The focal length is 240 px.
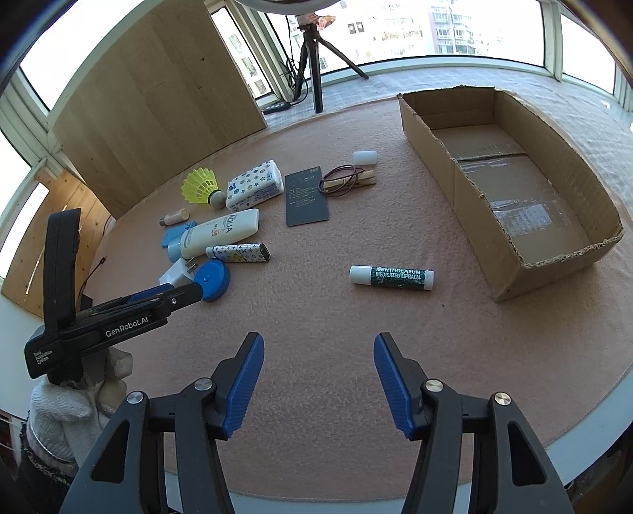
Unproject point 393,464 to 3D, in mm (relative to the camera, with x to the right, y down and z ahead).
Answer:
(56, 141, 134)

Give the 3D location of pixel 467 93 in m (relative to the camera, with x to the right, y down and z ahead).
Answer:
(0.201, -0.243, 0.213)

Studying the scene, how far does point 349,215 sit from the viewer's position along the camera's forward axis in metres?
0.248

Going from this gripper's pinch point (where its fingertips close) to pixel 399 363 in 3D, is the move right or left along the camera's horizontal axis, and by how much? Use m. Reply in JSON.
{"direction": "right", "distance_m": 0.032}

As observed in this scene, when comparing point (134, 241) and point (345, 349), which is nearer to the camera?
point (345, 349)

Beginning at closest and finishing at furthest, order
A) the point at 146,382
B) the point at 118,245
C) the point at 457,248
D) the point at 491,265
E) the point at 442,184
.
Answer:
the point at 491,265 → the point at 457,248 → the point at 442,184 → the point at 146,382 → the point at 118,245

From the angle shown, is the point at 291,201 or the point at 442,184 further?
the point at 291,201

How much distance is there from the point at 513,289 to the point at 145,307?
0.259 metres

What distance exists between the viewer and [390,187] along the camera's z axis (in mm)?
248

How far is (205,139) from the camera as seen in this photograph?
428 mm

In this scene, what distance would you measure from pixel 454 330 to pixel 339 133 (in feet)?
1.037

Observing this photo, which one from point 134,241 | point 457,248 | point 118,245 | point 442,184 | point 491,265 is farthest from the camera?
point 118,245

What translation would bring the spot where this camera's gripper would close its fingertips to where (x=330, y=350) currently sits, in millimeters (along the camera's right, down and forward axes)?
(9, 25, 63)

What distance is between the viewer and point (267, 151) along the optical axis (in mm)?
369

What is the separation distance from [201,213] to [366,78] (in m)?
0.475

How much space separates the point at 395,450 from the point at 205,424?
0.149m

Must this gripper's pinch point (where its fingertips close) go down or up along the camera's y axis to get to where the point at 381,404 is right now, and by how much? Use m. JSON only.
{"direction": "down", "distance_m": 0.061}

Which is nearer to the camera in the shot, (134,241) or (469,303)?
(469,303)

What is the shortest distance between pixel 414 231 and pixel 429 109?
18.8 cm

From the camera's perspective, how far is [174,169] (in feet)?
1.542

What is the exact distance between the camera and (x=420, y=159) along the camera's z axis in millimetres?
254

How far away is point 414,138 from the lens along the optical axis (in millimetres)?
238

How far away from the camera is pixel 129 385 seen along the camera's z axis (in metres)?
0.248

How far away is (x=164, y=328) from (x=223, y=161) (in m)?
0.327

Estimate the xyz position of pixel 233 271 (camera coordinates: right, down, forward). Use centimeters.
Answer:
(-9.6, -0.3, 26.7)

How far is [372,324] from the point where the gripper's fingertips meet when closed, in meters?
0.075

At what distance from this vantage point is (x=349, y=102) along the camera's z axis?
0.381 meters
